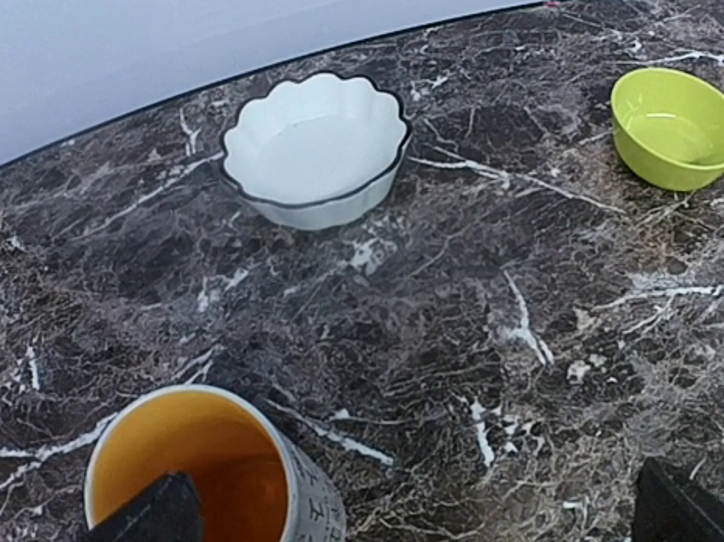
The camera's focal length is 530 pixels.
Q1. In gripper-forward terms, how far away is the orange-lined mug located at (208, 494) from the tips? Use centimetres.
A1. Approx. 10.6 cm.

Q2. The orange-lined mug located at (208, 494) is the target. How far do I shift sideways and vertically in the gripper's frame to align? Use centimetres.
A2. 10.9 cm left and 14.9 cm down.

